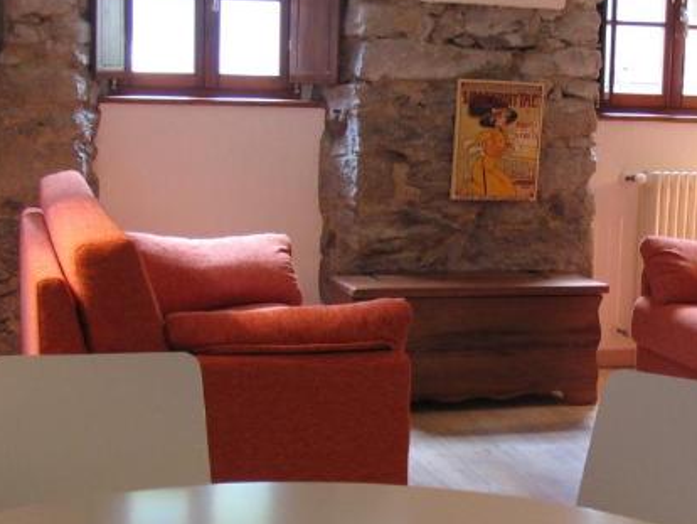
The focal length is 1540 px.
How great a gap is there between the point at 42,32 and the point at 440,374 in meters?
2.10

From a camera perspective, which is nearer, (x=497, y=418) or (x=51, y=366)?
(x=51, y=366)

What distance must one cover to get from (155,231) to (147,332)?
8.80ft

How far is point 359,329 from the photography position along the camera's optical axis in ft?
14.7

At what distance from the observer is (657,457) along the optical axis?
8.35 ft

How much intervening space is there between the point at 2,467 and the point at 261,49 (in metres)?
4.54

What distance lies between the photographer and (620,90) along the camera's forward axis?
24.5 ft

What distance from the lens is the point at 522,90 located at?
22.4ft

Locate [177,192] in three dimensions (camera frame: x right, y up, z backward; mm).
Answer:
(-732, 293, -6811)

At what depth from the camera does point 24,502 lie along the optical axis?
2624 mm

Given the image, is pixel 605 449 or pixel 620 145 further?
pixel 620 145

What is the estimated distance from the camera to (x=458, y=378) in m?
6.33

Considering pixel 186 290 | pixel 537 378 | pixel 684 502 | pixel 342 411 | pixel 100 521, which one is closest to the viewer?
pixel 100 521

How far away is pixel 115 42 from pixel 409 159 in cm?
133

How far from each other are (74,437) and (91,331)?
61.3 inches

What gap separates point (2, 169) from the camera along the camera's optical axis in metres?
6.37

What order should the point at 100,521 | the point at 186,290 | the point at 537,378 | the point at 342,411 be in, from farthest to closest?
the point at 537,378, the point at 186,290, the point at 342,411, the point at 100,521

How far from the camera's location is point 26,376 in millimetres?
2623

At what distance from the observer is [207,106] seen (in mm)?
6810

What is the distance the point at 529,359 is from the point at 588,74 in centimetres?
140

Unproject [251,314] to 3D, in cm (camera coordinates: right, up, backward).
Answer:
(-28, -15, -450)

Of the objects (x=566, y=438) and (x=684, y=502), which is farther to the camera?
(x=566, y=438)

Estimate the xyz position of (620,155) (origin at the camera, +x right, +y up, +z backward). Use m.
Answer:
(1.30, 0.51, -7.34)
